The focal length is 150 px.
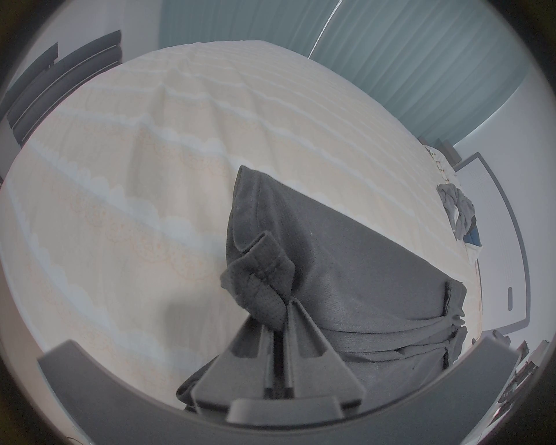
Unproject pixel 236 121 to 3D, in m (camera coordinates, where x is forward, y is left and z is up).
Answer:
(0.141, 0.044, 0.110)

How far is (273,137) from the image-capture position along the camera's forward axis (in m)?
0.150

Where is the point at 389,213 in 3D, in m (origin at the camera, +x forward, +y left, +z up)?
(0.182, -0.159, 0.014)

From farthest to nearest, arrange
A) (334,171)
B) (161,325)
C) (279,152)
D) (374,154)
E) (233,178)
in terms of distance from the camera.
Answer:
(374,154) → (334,171) → (279,152) → (233,178) → (161,325)

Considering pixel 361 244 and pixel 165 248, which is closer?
pixel 165 248

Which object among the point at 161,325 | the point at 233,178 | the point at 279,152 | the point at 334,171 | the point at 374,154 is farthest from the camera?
the point at 374,154

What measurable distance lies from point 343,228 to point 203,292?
0.473 feet

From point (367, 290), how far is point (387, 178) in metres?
0.197

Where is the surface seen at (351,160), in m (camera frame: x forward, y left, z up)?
(0.194, -0.108, 0.091)

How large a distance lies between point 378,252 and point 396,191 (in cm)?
13.4

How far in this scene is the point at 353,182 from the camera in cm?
17.4

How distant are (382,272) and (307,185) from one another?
14.3 cm

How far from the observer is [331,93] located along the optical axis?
12.78 inches

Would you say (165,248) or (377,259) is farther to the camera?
(377,259)

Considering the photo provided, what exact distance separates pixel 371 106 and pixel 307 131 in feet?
2.159

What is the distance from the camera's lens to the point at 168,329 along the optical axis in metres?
0.063

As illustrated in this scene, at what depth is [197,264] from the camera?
0.085m

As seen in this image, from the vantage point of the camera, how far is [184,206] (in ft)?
0.313

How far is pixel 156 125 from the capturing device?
0.104 meters

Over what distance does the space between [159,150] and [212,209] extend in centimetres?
7.6

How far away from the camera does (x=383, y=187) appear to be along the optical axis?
0.662 feet

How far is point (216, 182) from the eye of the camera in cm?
11.0

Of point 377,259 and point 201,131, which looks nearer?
point 201,131
